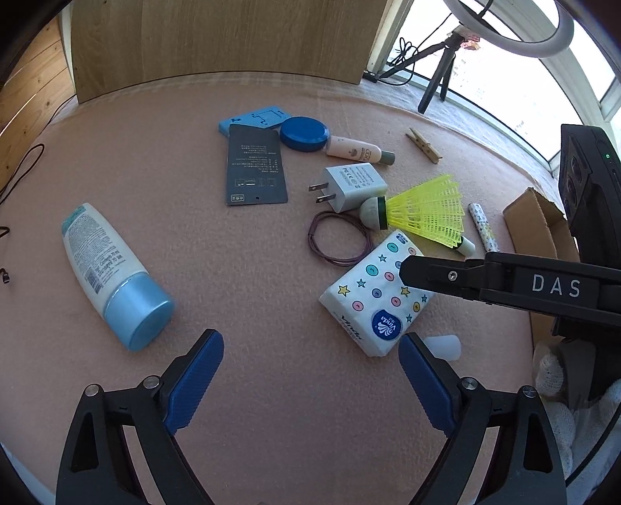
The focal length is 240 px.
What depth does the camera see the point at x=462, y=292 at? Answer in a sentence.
Relative to the camera, the point at x=462, y=292 sits at a depth of 11.1 centimetres.
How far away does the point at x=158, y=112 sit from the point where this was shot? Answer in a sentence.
The point at x=158, y=112 has a depth from the camera of 21.2 centimetres.
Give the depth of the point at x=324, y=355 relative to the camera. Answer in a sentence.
Looking through the camera, the point at x=324, y=355 is about 14.9 centimetres away.
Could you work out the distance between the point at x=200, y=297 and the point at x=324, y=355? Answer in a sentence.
The Euclidean distance from the point at x=200, y=297 to the point at x=324, y=355 measures 9.0 centimetres.
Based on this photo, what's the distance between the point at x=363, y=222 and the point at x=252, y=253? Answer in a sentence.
The distance from the point at x=363, y=222 to the point at x=252, y=253 is 8.9 centimetres.
